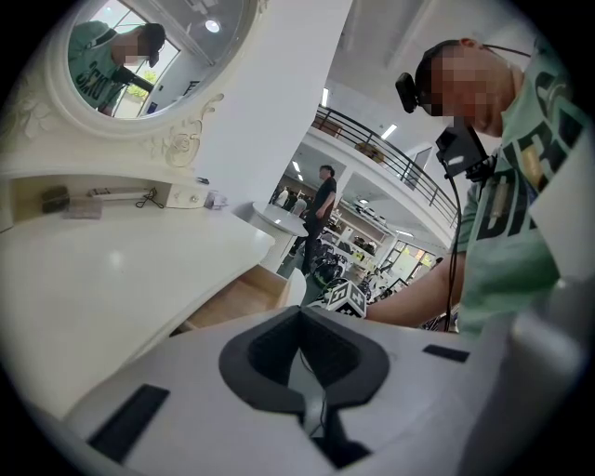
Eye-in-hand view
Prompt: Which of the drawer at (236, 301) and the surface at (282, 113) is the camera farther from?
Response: surface at (282, 113)

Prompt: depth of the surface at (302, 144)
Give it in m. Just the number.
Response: 3.50

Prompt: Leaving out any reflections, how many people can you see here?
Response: There are two people.

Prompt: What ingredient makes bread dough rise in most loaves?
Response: Yeast

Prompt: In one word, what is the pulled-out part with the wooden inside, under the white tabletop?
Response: Drawer.

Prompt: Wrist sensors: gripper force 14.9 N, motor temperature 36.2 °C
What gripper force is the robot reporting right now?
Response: 14.9 N

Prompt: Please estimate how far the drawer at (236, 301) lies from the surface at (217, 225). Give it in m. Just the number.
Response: 0.25

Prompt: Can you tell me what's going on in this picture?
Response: A fisheye view from a gripper shows an ornate white dressing table, with someone in a green shirt close by and a bright room with a railed upper level behind.

